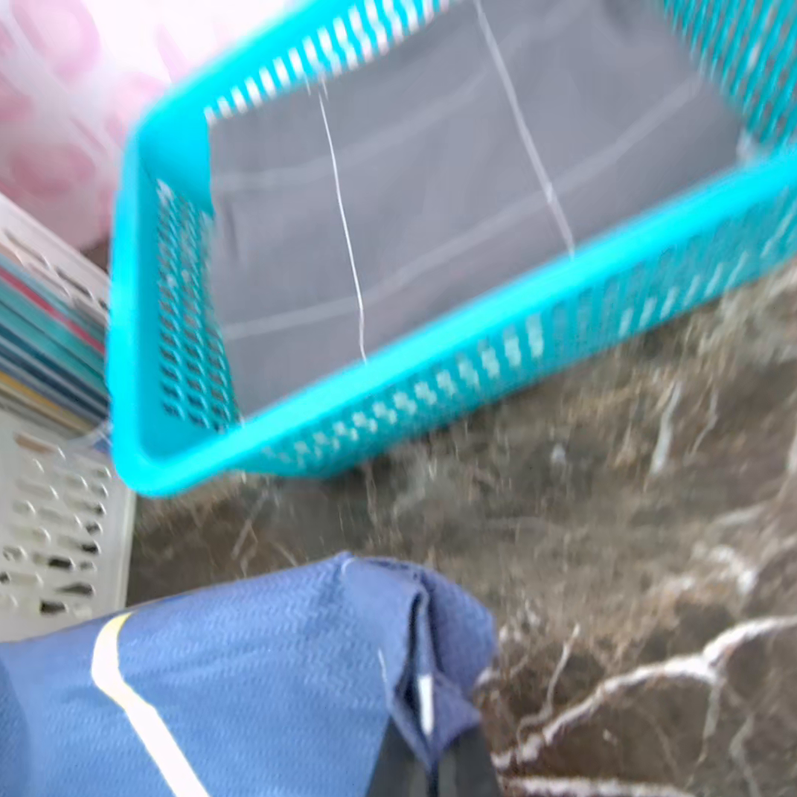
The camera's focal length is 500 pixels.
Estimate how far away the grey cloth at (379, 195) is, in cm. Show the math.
Physical span ≈ 22.9 cm
Endpoints: (209, 280), (683, 46)
Span in the image = √((683 - 209)² + (280 - 46)²) = 529 px
Depth = focal length · physical span / span in the image = 500 · 22.9 / 529 = 21.6 cm
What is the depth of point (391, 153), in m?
0.243
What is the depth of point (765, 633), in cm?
20.0
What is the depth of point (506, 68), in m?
0.236
